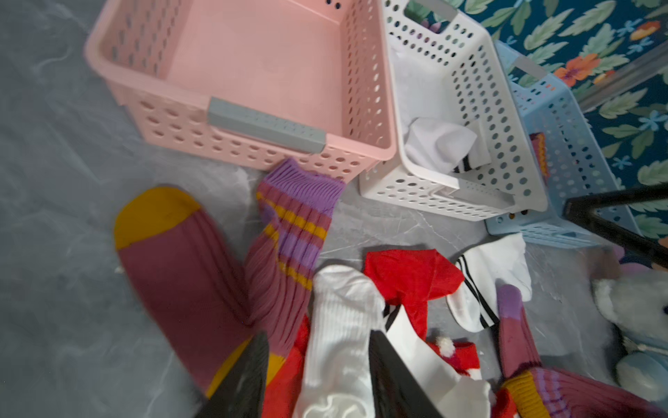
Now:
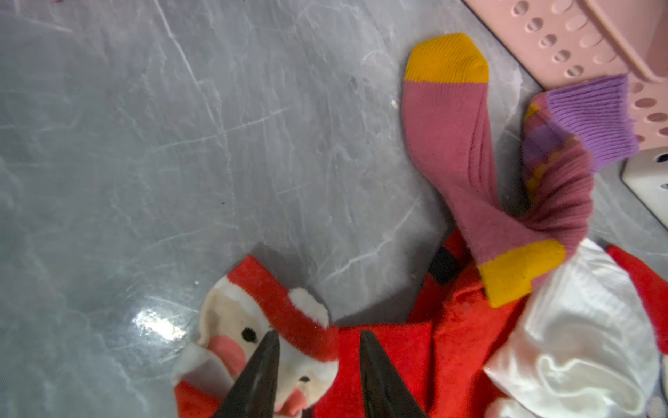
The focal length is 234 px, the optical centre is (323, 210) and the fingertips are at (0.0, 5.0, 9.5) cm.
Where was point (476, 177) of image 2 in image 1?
[224, 286]
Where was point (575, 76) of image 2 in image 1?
[271, 162]
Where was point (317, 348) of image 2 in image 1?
out of view
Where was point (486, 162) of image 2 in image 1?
[227, 267]
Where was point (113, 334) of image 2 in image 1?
out of view
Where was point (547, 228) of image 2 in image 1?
[251, 323]
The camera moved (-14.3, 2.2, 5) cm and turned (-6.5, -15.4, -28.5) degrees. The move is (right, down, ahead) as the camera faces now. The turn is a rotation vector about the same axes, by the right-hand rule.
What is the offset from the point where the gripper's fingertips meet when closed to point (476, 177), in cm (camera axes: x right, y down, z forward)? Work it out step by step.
In image 1: (224, 286)
Lens distortion: small
Without the rotation = (224, 286) rotated by (6.5, 15.4, 28.5) degrees = (276, 218)
Parallax in x = 276 - 476 = -200 px
Pixels from centre = 276 - 323 = -47 px
Depth = (focal length * move right - pixels from centre * move ahead) / parallax = (234 * (-14.3) - (-47) * 5) / (-200) = (-3346.2 - (-235)) / (-200) = -3111.2 / (-200) = 15.6 cm
Right of the camera = (x - centre x) * depth / focal length = (476 - 323) * 15.6 / 234 = 10.2 cm
Down from the camera = (y - centre y) * depth / focal length = (177 - 210) * 15.6 / 234 = -2.2 cm
From the fingertips = (right, down, depth) - fingertips = (10.2, -2.2, 15.6) - (0.0, 5.0, 9.5) = (10.2, -7.2, 6.1) cm
Would the fingertips close on that exact spot? no
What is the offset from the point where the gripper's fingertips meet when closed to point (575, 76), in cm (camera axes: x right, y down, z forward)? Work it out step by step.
In image 1: (271, 162)
Lens distortion: small
Without the rotation = (271, 162) rotated by (6.5, 15.4, 28.5) degrees = (368, 131)
Parallax in x = 368 - 575 = -207 px
Pixels from centre = 368 - 323 = 45 px
Depth = (focal length * move right - pixels from centre * move ahead) / parallax = (234 * (-14.3) - 45 * 5) / (-207) = (-3346.2 - 225) / (-207) = -3571.2 / (-207) = 17.3 cm
Right of the camera ~ 18.8 cm
Down from the camera ~ -9.3 cm
From the fingertips = (right, down, depth) - fingertips = (18.8, -9.3, 17.3) - (0.0, 5.0, 9.5) = (18.8, -14.3, 7.8) cm
Would the fingertips close on that exact spot? no
